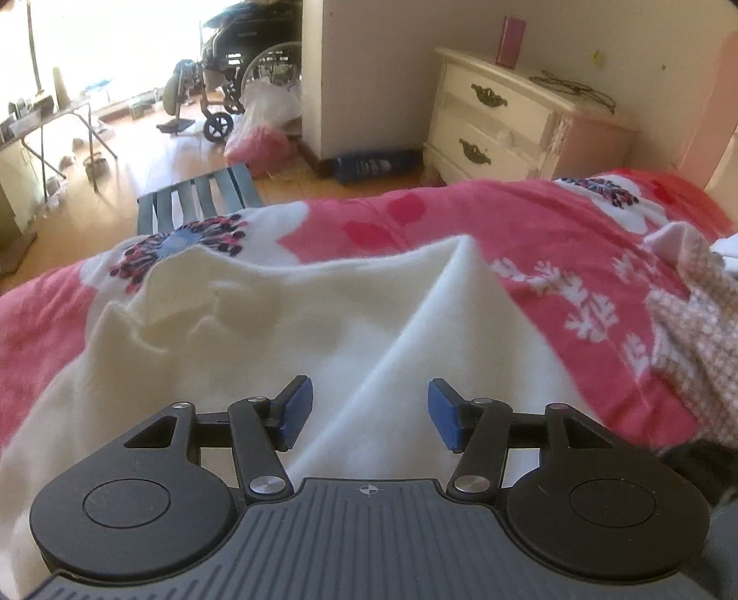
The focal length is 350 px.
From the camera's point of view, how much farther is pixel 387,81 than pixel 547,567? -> 1.00 metres
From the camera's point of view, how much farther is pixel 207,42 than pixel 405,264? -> 0.88 metres
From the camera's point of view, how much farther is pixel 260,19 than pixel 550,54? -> 0.17 metres
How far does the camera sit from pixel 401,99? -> 1.10 metres
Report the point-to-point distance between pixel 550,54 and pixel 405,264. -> 1.25 metres
